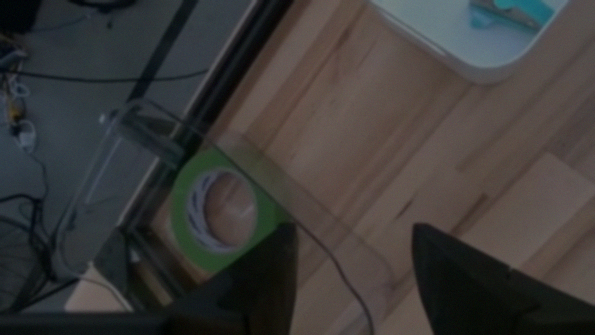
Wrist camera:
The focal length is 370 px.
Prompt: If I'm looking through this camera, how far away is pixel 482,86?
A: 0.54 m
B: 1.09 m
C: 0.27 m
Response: C

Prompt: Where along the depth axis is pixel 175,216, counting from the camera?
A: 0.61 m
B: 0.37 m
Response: B

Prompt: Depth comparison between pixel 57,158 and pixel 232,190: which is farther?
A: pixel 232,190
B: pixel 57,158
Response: B

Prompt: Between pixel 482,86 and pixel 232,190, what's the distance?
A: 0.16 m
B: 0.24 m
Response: B

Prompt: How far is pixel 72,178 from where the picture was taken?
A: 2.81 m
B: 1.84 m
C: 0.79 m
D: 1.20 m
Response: B

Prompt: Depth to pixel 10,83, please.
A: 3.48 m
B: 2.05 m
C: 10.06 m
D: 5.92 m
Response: B

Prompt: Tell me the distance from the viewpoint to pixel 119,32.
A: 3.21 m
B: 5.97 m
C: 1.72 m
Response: C

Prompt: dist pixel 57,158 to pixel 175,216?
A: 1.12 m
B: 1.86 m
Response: B

